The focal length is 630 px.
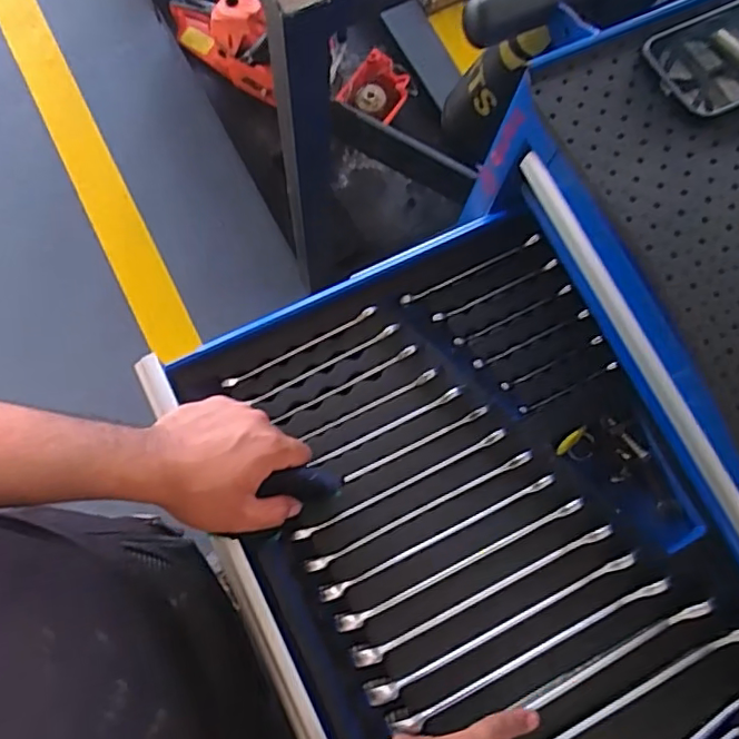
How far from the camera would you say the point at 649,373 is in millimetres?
450

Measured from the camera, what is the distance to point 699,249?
0.41m

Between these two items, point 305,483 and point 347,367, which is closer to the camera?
point 305,483

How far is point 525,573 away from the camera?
0.53m

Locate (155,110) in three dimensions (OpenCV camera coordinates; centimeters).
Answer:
(-54.3, -65.6, 160.8)

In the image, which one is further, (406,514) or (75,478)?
(406,514)

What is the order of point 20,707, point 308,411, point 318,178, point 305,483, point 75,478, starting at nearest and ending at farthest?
point 20,707 < point 75,478 < point 305,483 < point 308,411 < point 318,178

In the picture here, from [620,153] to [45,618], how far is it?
0.43m

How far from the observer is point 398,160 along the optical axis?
1.42m

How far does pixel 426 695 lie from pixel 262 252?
122.4cm

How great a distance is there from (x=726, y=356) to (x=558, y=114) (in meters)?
0.20

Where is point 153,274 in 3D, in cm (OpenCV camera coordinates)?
(-51.6, -22.7, 151.1)

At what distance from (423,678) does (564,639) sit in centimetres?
12.0

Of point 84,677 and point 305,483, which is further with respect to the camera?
point 305,483

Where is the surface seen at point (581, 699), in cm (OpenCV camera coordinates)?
(16.8, 26.1, 50.2)

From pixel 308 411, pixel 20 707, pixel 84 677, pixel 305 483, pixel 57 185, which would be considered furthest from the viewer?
pixel 57 185

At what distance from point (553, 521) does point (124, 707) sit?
0.35 meters

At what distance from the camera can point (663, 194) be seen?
41.6 centimetres

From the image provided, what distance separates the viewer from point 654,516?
1.862ft

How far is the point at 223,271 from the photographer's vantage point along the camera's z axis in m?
1.59

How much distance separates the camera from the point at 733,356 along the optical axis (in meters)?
0.40

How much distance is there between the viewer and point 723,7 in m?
0.46

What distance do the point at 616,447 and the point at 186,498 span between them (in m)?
0.38
